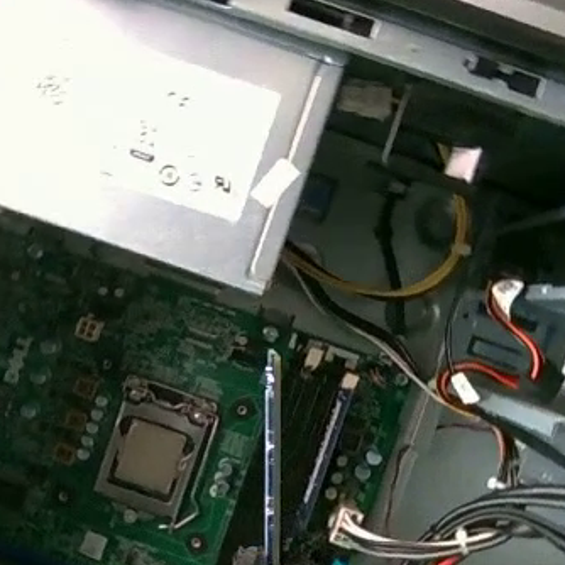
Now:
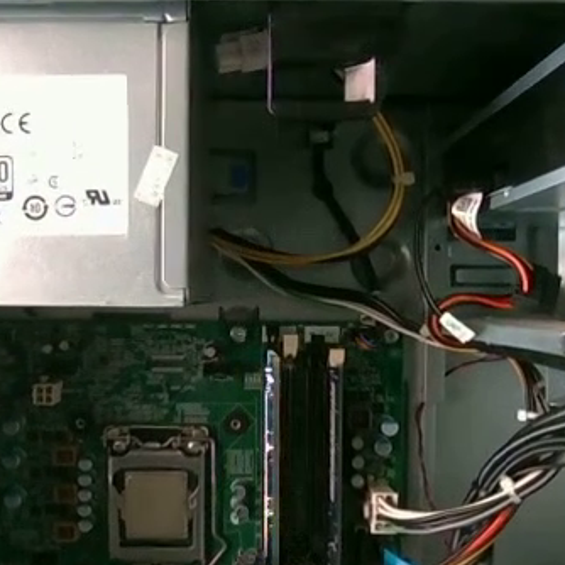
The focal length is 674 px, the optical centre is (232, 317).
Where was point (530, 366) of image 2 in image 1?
[512, 443]
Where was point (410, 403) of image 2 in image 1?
[397, 442]
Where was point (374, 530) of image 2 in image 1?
[333, 540]
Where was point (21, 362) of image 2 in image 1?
[74, 295]
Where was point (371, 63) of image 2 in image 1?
[477, 151]
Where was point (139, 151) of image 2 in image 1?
[268, 159]
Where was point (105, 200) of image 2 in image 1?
[227, 189]
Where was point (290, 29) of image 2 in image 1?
[422, 103]
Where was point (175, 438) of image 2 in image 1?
[185, 405]
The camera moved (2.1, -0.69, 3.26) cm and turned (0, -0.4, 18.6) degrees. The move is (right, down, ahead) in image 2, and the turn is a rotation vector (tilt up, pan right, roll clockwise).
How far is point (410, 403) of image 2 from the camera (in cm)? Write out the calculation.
Match in image 1: (397, 442)
Lens distortion: small
Corrected for the turn = (397, 442) rotated by (0, 0.4, -18.6) degrees = (433, 382)
Disparity in x = 433 − 410 = 23 px
Pixels from centre = 433 − 232 = 201 px
Depth = (focal length × move right − pixels from centre × move ahead) / disparity = (674 × 2.1 − 201 × 3.26) / 23 = (1415.4 − 655.26) / 23 = 760.14 / 23 = 33.0 cm
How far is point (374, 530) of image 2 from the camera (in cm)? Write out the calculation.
Match in image 1: (333, 540)
Lens distortion: small
Corrected for the turn = (333, 540) rotated by (0, 0.4, -18.6) degrees = (404, 496)
Disparity in y = 496 − 530 = -34 px
Pixels from centre = 496 − 317 = 179 px
Depth = (focal length × move down − pixels from centre × move ahead) / disparity = (674 × (-0.69) − 179 × 3.26) / (-34) = (-465.06 − 583.54) / (-34) = -1048.6 / (-34) = 30.8 cm
